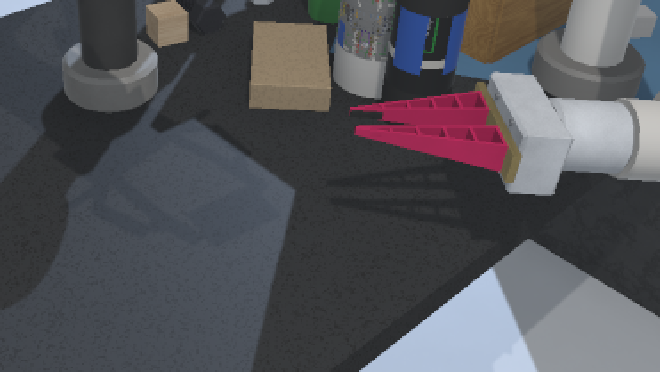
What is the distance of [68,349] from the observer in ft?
1.871

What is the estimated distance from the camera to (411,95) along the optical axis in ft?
2.525

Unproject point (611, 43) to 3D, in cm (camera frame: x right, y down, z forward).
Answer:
(25.1, -13.0, 82.7)

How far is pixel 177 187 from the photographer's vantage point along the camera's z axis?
2.314 ft

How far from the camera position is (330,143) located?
2.529ft

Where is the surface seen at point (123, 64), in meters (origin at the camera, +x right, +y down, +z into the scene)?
(-0.182, -0.106, 0.768)

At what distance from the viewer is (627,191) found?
1.737m

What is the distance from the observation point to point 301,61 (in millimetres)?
823

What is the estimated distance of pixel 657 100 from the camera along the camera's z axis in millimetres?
661

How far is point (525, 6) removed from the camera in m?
0.891

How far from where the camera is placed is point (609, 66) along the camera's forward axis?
84.3cm

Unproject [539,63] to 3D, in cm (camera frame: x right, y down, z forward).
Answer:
(19.6, -11.7, 86.1)
